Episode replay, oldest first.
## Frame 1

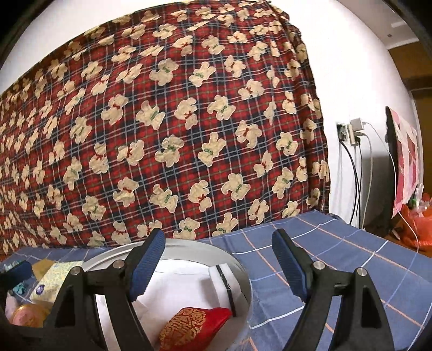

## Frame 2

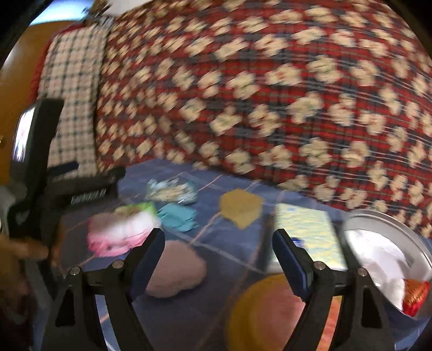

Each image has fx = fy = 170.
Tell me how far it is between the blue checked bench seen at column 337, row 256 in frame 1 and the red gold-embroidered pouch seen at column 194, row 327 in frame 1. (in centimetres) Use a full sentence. The straight-line distance between the blue checked bench seen at column 337, row 256 in frame 1 and the red gold-embroidered pouch seen at column 194, row 327 in frame 1 is 28.0 cm.
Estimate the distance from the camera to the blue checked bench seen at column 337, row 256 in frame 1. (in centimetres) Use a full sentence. Judging by eye, the blue checked bench seen at column 337, row 256 in frame 1 is 23.5 cm from the camera.
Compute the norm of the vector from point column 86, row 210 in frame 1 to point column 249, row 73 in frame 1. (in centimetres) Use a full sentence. The direct distance between point column 86, row 210 in frame 1 and point column 249, row 73 in frame 1 works out to 59.4 cm.
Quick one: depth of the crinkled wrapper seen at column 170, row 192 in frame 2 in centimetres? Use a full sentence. The distance from the camera to the crinkled wrapper seen at column 170, row 192 in frame 2 is 29.8 cm.
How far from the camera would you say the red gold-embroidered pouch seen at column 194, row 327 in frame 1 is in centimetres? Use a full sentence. In camera coordinates, the red gold-embroidered pouch seen at column 194, row 327 in frame 1 has a depth of 11.5 cm.
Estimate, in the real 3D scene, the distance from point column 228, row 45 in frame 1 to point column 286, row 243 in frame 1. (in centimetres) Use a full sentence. The real-world distance between point column 228, row 45 in frame 1 and point column 286, row 243 in frame 1 is approximately 54.5 cm.
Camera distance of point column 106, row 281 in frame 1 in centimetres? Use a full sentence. The photo places point column 106, row 281 in frame 1 at a depth of 5.6 cm.
